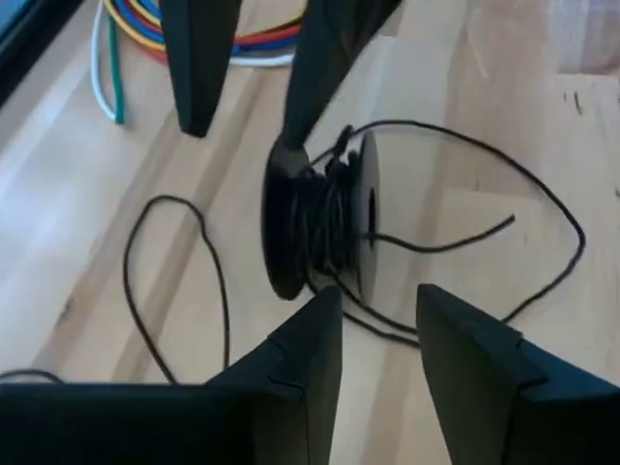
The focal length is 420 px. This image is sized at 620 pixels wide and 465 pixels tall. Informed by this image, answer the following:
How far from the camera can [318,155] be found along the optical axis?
0.228 m

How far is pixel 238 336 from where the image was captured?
189mm

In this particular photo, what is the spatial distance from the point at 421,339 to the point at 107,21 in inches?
13.93

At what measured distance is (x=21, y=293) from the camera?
0.227 m

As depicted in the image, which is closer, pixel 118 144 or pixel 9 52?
pixel 118 144

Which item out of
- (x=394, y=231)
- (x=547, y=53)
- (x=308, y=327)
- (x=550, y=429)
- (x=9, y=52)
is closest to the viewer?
(x=550, y=429)

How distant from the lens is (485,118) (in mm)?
216

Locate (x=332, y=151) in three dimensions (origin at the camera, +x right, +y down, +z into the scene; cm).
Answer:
(1.2, -4.3, 22.5)

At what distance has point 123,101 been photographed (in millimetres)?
282

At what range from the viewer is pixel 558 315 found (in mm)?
162

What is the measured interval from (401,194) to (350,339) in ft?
0.249

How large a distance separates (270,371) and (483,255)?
0.146 metres

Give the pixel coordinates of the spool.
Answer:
[323, 221]

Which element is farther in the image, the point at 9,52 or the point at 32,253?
the point at 9,52

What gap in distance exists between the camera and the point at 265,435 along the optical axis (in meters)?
0.038

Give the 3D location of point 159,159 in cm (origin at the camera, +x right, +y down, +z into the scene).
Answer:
(-8.9, -4.3, 25.3)

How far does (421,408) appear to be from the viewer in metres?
0.157

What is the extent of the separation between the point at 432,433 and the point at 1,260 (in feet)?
0.796
